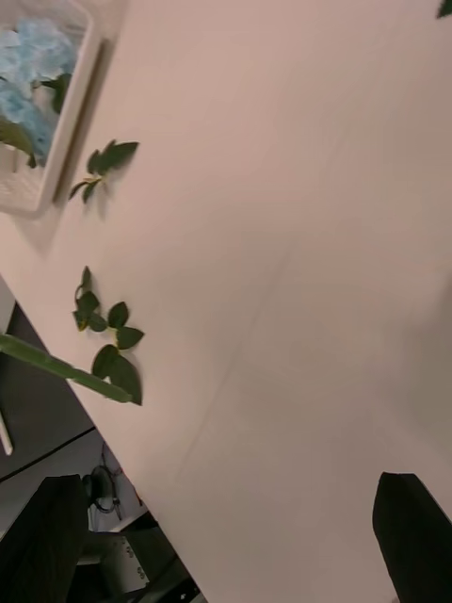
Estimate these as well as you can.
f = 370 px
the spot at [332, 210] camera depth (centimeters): 32.4
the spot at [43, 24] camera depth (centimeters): 61.5
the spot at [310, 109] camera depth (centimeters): 34.6
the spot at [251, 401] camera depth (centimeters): 36.6
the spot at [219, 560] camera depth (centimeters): 37.9
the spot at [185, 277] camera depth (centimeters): 44.3
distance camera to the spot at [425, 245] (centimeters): 27.3
